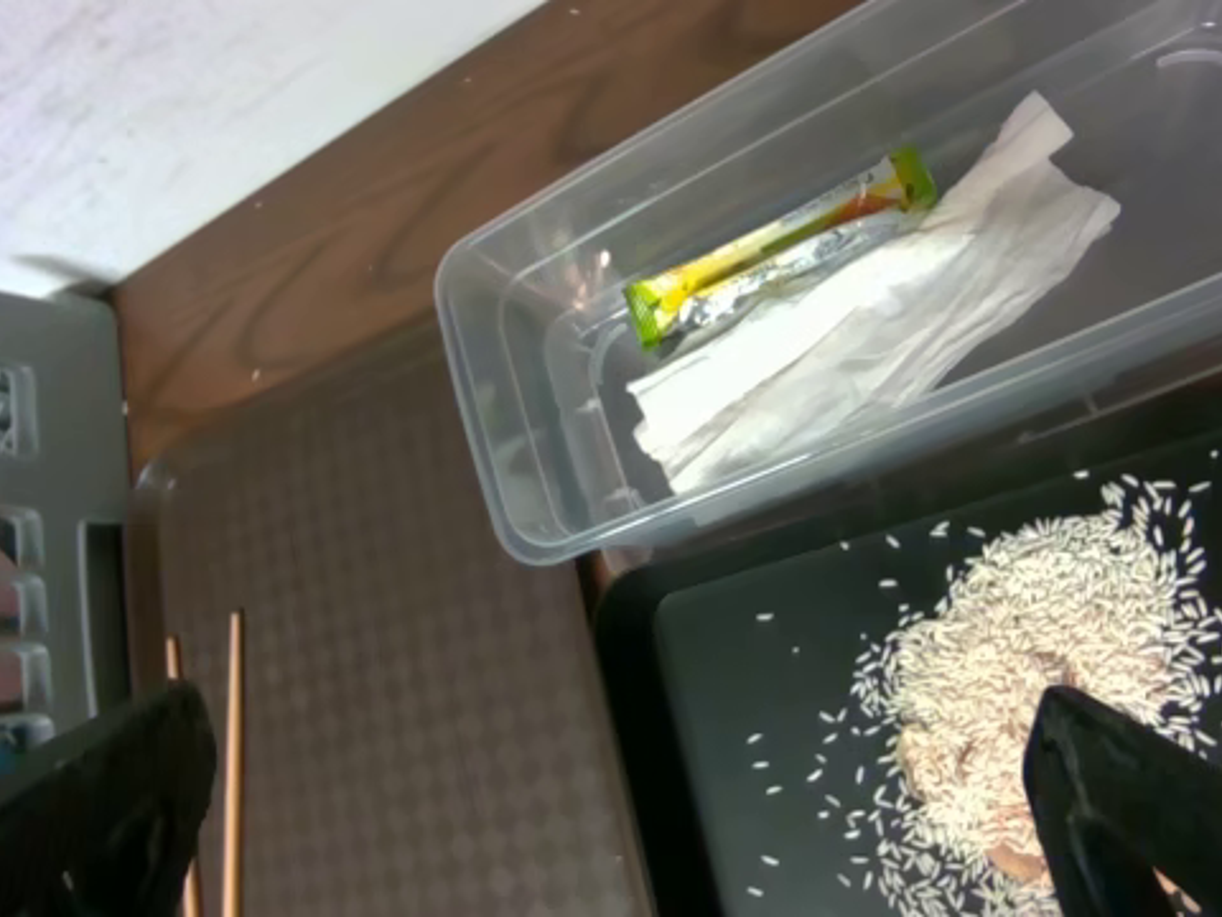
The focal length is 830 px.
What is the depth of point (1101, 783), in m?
0.085
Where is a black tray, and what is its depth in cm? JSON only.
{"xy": [709, 683], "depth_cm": 35.5}
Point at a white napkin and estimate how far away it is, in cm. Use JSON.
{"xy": [846, 347], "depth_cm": 34.0}
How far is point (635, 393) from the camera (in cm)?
36.4
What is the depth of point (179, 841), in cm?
8.5
